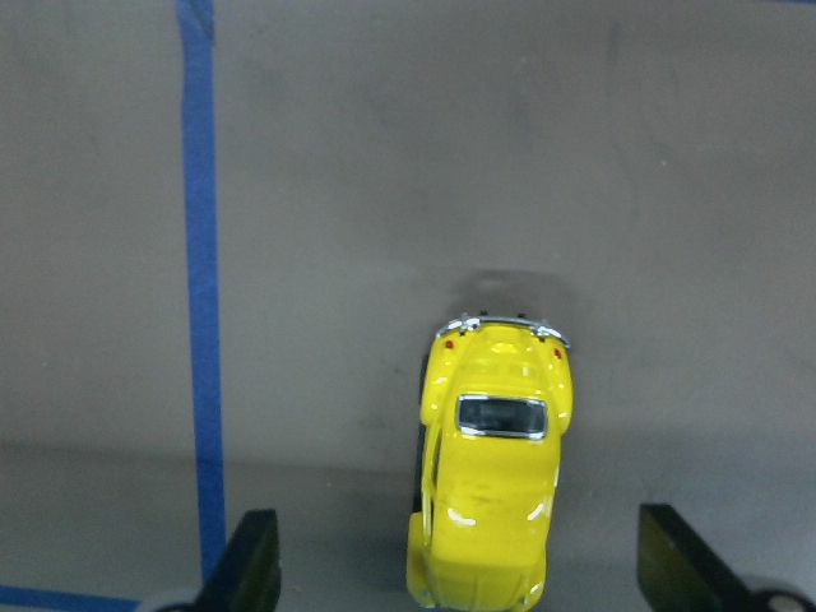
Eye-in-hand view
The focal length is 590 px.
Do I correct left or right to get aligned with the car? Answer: It's right for the car.
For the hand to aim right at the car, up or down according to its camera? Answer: Move up in the image.
